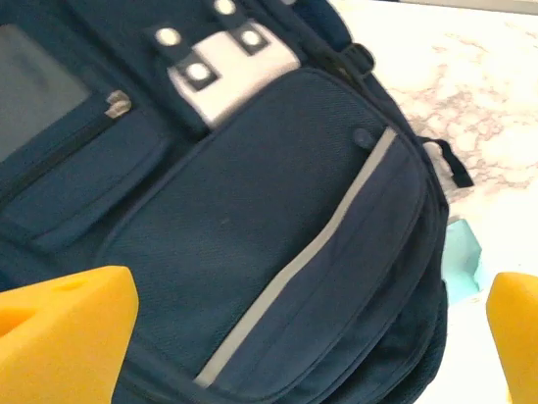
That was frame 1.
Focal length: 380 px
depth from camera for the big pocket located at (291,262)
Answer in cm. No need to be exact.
26
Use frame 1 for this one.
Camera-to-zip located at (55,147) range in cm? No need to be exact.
27
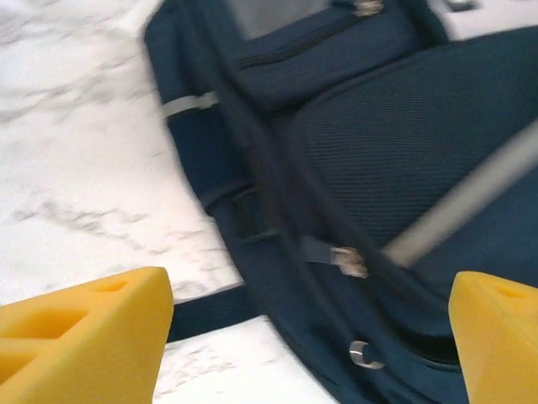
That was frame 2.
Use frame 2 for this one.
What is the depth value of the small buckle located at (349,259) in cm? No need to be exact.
18
